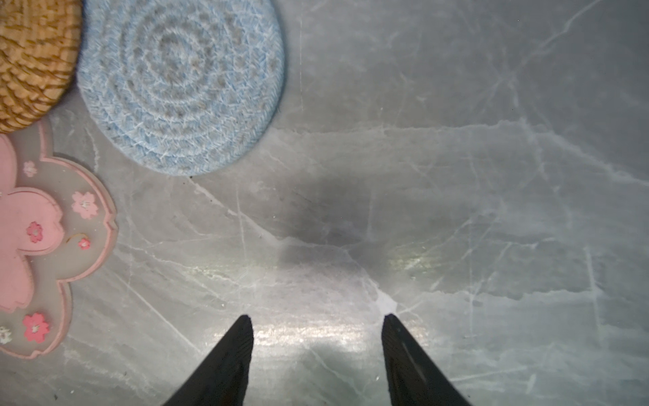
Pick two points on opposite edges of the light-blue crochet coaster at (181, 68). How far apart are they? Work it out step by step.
Physical size ~ 10.6 cm
Edge pixels: (79, 87), (281, 87)
Apparent size = 281 - 79 = 202 px
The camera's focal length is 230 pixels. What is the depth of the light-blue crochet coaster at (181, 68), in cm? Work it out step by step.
Depth = focal length * physical size / apparent size = 230 * 10.6 / 202 = 12.1 cm
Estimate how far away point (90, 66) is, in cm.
11.7
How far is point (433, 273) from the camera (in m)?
0.117
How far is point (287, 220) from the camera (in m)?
0.120
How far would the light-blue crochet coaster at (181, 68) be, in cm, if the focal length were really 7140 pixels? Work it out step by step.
Depth = focal length * physical size / apparent size = 7140 * 10.6 / 202 = 374.7 cm
